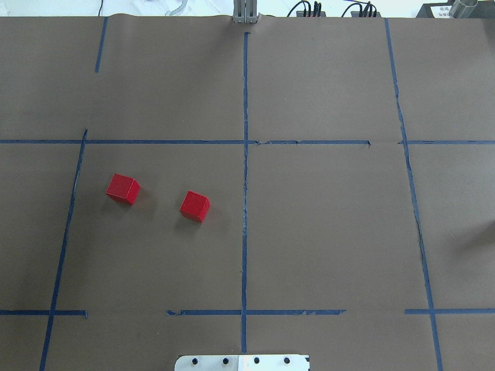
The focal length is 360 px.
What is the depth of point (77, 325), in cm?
74.2
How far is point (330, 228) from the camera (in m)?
0.82
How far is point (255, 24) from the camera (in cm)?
102.5
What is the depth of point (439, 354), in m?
0.73
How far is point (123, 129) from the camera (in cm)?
90.6
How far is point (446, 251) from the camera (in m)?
0.81
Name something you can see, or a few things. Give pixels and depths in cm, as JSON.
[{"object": "aluminium frame post", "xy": [245, 11], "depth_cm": 98.9}, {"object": "steel cup", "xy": [460, 9], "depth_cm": 107.4}]
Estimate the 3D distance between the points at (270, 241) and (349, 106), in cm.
41.3
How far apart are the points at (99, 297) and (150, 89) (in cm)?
52.9
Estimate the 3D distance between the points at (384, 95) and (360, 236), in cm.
39.2
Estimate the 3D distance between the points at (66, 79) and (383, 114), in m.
0.85
